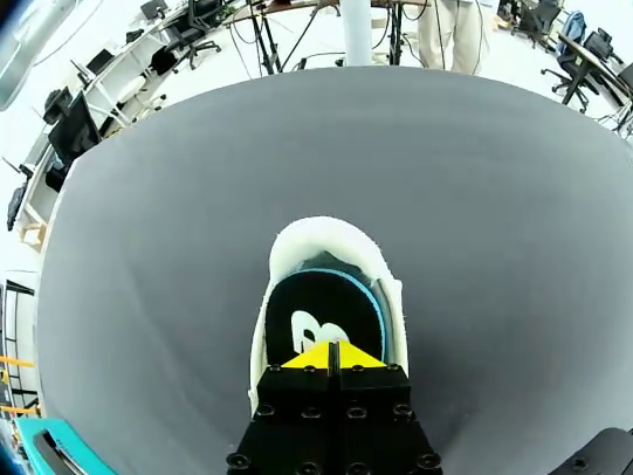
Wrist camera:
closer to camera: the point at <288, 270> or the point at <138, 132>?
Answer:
point at <288, 270>
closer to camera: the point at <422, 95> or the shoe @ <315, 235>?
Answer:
shoe @ <315, 235>
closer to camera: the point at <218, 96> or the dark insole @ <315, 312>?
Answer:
dark insole @ <315, 312>
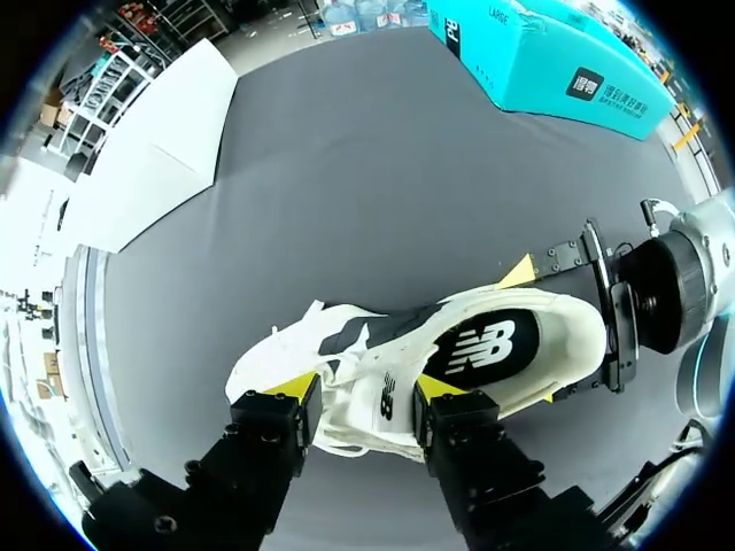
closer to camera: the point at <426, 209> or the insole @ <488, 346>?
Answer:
insole @ <488, 346>
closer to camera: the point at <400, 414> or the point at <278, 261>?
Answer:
point at <400, 414>
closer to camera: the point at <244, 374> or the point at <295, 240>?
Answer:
point at <244, 374>
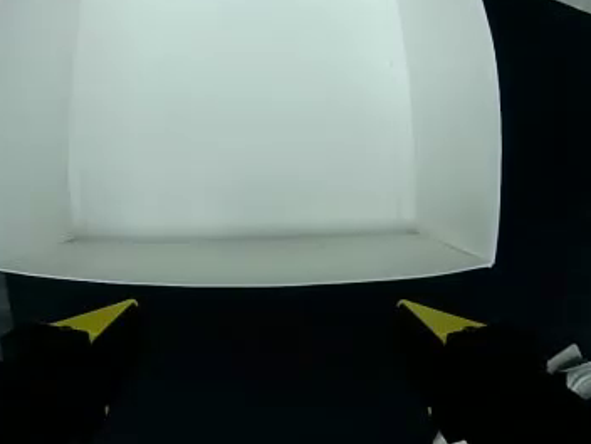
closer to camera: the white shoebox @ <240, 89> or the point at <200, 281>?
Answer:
point at <200, 281>
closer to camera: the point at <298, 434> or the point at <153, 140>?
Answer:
point at <153, 140>
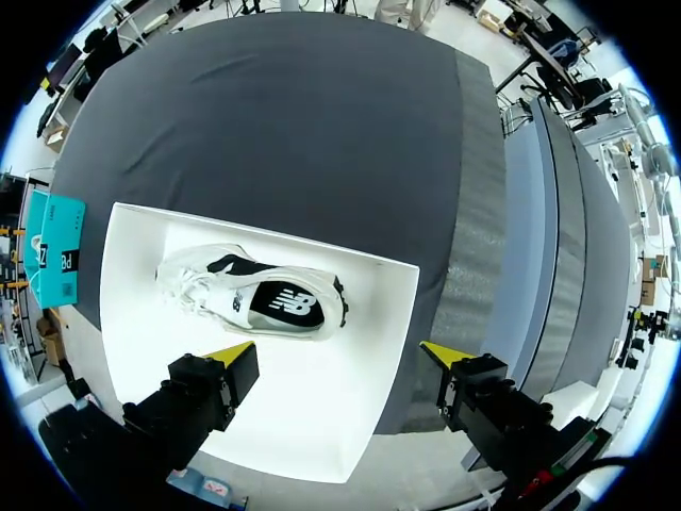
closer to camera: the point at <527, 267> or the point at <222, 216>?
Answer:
point at <222, 216>
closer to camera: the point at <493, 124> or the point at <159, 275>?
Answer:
point at <159, 275>
